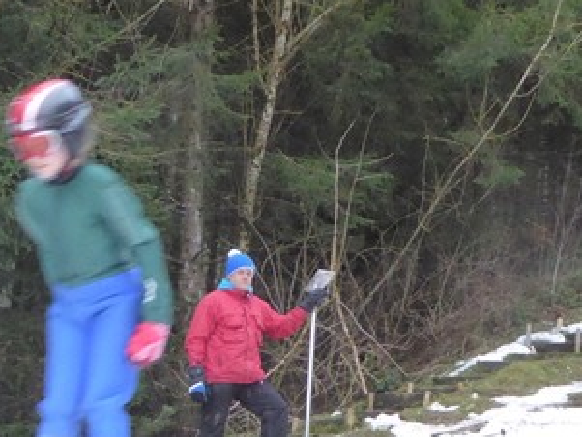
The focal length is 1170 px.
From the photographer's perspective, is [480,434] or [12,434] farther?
[12,434]

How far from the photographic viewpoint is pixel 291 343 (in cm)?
1437

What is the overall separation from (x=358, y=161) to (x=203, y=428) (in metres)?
6.98

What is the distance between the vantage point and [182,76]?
13.3m

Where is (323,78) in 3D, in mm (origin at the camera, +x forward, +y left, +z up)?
(16937, -462, 1998)

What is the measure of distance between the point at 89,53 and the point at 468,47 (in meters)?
6.59

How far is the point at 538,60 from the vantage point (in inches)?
669

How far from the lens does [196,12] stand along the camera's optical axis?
15.3 m

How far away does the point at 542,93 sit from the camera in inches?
694

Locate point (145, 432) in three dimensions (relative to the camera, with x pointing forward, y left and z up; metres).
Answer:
(13.31, 1.67, -2.47)

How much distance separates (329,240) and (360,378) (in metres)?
2.58

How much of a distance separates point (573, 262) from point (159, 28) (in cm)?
895

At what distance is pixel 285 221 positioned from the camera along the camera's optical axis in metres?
16.0

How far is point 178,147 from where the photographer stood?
44.8ft

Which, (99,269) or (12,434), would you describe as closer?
(99,269)

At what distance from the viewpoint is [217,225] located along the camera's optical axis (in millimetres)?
15758

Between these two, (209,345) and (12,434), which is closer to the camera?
(209,345)

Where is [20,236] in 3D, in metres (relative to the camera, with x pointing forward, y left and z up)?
(11.23, 2.63, -0.18)

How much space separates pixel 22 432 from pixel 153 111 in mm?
4185

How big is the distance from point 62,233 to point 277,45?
11.1 meters

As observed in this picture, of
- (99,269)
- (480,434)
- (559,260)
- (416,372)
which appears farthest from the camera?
(559,260)

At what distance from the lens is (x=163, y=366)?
14026 millimetres

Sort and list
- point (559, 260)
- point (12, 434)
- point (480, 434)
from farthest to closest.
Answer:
point (559, 260) > point (12, 434) > point (480, 434)
